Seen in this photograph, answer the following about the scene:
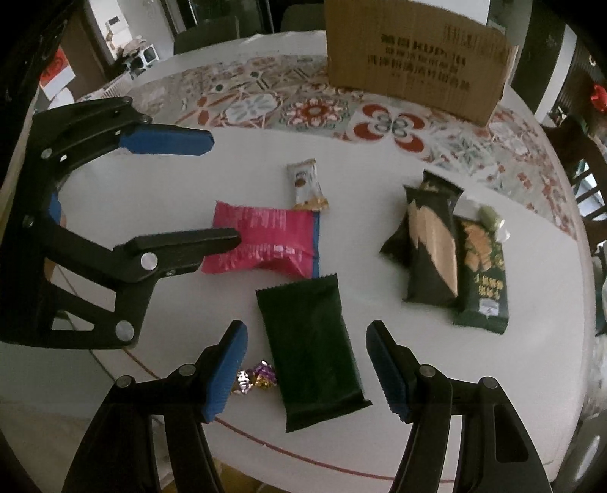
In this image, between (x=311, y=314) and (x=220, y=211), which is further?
(x=220, y=211)

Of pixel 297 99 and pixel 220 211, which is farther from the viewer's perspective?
pixel 297 99

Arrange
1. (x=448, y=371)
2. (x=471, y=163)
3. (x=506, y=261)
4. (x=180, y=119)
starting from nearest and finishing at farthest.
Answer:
(x=448, y=371)
(x=506, y=261)
(x=471, y=163)
(x=180, y=119)

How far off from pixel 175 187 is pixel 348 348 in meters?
0.220

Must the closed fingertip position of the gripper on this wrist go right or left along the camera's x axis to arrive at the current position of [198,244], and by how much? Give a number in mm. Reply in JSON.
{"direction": "left", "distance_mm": 47}

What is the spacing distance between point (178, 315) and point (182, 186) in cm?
13.3

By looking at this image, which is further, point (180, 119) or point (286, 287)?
point (180, 119)

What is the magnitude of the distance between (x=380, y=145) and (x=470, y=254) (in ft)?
0.440

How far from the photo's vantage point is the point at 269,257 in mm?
145

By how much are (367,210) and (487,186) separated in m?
0.140

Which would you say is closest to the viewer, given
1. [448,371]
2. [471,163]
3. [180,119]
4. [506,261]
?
[448,371]

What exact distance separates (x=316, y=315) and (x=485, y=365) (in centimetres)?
12.9

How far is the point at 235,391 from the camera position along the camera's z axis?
5.07 inches

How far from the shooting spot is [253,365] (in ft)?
0.446

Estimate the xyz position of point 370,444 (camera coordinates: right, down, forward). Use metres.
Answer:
(0.040, 0.115, 0.110)

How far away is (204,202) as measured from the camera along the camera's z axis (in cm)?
19.3

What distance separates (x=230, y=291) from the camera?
158mm

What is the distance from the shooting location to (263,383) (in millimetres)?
125

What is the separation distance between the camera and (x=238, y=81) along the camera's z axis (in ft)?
0.993

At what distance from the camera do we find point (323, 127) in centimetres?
21.9

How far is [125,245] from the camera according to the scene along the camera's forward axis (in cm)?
6.9

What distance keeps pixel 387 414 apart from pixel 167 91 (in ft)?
2.120

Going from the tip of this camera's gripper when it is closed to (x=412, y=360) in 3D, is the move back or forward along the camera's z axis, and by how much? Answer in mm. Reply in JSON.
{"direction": "back", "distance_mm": 50}

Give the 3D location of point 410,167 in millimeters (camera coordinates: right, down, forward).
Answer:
(95, -86, 188)

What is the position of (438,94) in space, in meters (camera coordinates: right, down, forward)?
(0.165, -0.211, 0.204)

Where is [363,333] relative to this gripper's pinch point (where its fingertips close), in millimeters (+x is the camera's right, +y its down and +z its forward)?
(34, 9, 10)

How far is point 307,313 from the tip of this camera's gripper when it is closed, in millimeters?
10
